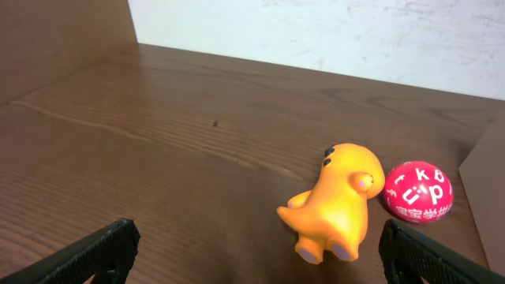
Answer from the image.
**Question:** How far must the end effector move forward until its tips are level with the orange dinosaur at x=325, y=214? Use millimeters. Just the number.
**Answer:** 92

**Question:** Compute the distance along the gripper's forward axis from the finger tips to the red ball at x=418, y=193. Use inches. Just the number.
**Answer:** 5.0

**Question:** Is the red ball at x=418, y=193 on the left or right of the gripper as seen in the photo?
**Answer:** right

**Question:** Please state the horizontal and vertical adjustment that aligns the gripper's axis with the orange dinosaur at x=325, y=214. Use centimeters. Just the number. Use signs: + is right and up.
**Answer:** (5.8, -7.3)

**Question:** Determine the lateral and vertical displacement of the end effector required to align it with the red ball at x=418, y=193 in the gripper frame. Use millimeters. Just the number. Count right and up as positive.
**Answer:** (158, -80)

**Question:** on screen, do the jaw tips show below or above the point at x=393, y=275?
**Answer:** above

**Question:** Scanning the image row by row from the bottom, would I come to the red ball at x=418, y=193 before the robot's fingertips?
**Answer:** no

